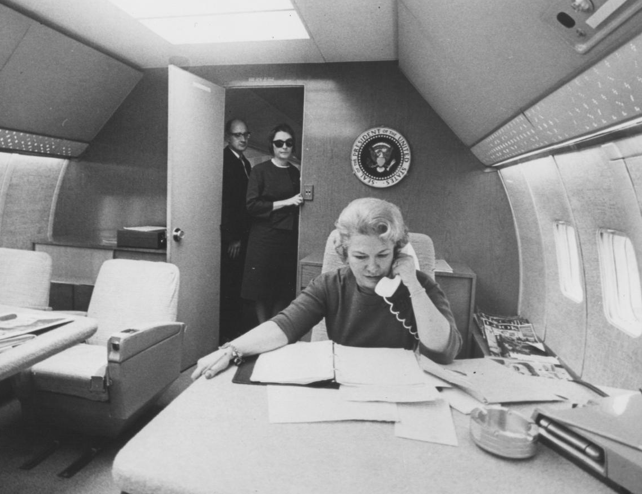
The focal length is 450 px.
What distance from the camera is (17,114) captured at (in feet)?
12.2

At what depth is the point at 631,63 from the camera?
42.1 inches

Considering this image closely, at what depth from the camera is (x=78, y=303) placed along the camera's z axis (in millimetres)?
3945

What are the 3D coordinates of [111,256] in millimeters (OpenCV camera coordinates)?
(-1814, 79, 3889)

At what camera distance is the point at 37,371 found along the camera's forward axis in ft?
8.02

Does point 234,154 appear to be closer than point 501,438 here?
No

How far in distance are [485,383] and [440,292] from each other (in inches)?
20.3

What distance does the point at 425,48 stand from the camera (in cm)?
268

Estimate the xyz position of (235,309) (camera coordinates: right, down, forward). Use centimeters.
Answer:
(-93, 67, 486)

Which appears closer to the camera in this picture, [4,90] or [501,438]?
[501,438]

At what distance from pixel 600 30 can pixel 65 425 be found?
2998mm

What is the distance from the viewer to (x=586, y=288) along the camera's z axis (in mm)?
2223

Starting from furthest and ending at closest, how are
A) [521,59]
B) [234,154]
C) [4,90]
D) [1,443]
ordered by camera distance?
[234,154] → [4,90] → [1,443] → [521,59]

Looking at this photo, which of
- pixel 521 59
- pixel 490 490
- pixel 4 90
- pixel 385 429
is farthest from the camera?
pixel 4 90

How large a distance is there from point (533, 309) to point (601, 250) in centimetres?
140

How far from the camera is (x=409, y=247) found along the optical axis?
6.58 feet

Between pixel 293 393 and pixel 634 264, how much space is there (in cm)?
158

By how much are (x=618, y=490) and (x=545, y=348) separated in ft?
7.40

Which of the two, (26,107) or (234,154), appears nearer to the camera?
(26,107)

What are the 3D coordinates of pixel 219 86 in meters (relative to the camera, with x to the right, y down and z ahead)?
(-0.95, -1.50, 4.15)

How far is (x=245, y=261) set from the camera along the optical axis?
4126 millimetres

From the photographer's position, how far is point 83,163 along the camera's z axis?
4.60 m

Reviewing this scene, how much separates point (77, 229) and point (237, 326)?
1938 millimetres
